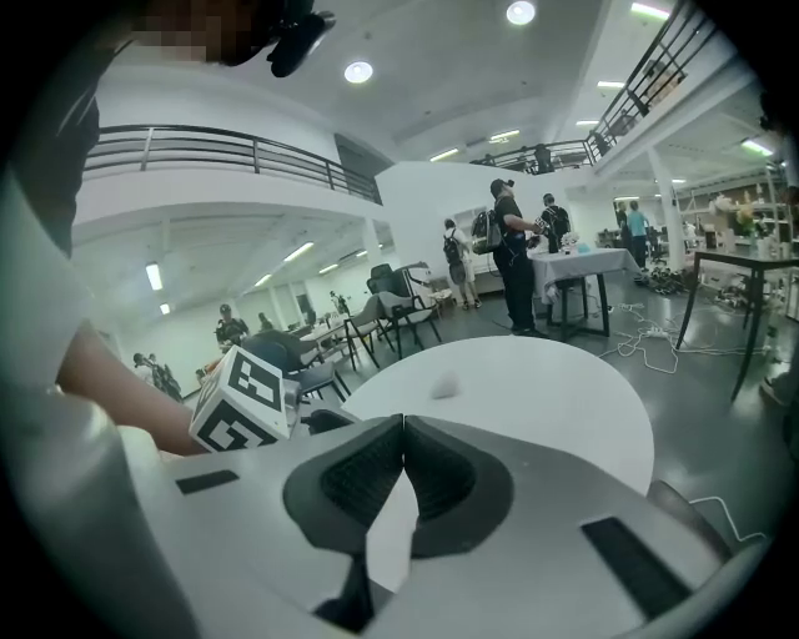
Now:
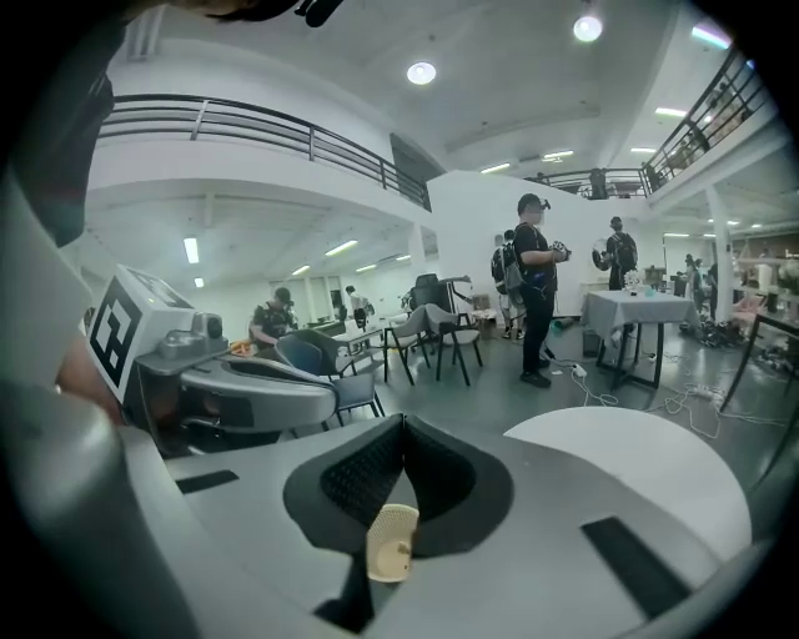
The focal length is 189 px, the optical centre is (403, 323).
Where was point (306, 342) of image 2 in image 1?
[270, 341]
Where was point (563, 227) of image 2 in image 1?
hidden
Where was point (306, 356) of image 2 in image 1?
[271, 353]
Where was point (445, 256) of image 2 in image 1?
[400, 246]
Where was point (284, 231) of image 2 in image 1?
[240, 244]
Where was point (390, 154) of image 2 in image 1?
[335, 154]
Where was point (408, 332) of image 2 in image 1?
[366, 320]
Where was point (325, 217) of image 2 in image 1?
[278, 225]
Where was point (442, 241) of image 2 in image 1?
[395, 232]
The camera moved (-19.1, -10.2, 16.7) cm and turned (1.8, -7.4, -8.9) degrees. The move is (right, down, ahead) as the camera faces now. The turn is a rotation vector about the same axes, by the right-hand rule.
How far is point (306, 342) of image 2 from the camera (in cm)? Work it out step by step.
Same point in image 1: (270, 341)
Lens distortion: too large to triangulate
Depth by eye ≈ 127.0 cm
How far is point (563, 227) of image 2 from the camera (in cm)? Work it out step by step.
Same point in image 1: hidden, so can't triangulate
Depth by eye ≈ 280.5 cm
